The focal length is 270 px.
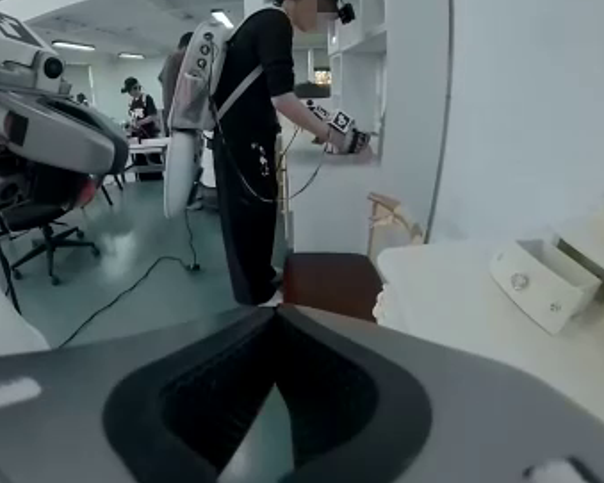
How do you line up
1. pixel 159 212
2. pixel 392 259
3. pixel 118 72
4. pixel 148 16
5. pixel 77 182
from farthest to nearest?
pixel 118 72
pixel 148 16
pixel 159 212
pixel 392 259
pixel 77 182

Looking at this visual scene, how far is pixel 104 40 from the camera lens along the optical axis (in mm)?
3189

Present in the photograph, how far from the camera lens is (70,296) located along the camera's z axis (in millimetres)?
1442

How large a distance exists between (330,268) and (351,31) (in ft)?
4.226

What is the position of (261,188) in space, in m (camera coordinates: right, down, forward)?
(-0.169, -0.218, 1.087)

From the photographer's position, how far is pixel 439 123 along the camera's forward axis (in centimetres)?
96.8

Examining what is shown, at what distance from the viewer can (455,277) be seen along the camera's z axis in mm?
489

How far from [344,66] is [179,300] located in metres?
1.769

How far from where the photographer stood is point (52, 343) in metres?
1.144

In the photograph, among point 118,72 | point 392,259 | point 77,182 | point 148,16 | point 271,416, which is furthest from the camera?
point 118,72

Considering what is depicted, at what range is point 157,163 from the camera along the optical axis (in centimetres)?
347.9

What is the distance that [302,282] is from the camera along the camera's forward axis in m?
1.059

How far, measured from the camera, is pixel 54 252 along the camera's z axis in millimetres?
1674

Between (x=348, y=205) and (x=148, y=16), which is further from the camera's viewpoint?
(x=148, y=16)

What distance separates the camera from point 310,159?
114.7 centimetres

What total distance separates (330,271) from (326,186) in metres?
0.348

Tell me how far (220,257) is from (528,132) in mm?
1861

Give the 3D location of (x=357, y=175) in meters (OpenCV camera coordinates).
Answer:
(0.225, -0.260, 1.051)

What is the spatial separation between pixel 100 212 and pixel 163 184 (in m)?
0.955

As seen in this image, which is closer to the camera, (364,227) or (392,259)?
(392,259)

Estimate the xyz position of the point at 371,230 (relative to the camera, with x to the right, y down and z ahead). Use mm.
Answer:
(289, -40, 1117)

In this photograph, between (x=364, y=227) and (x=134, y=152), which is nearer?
(x=364, y=227)

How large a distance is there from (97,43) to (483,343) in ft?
19.812
